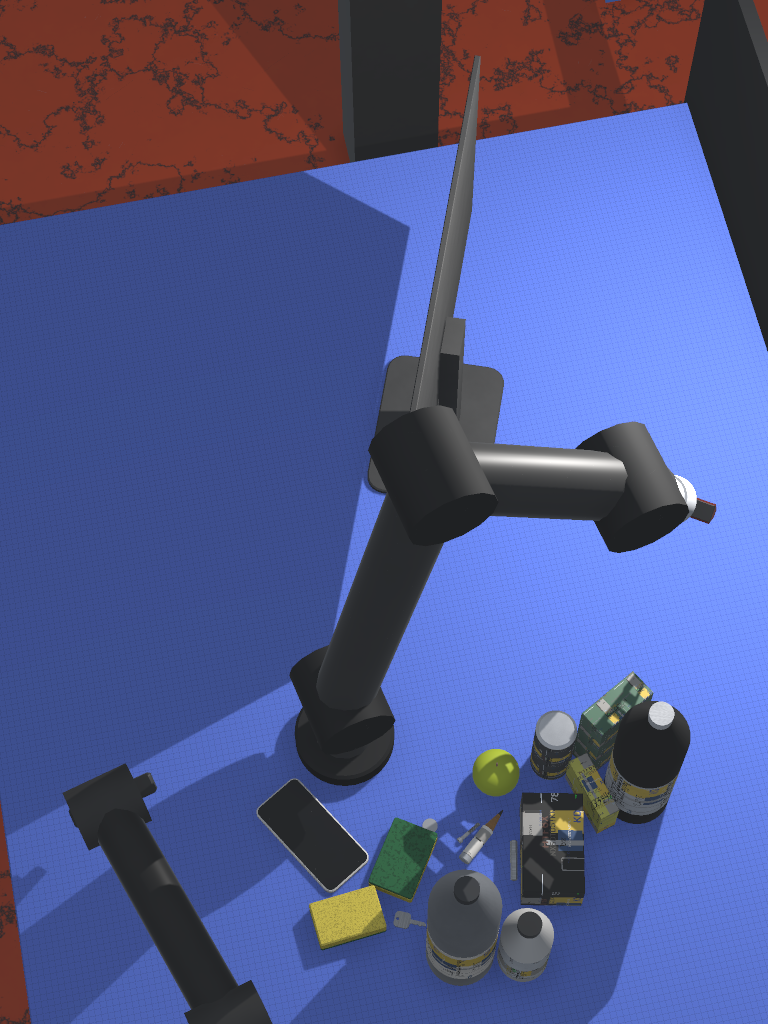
In this image, the depth of point (530, 913) is roughly 259 centimeters.
From where the picture was taken, the bottle near (646, 760) is about 260 centimeters away.
The z-distance from the camera to point (704, 383) is 309 centimeters.
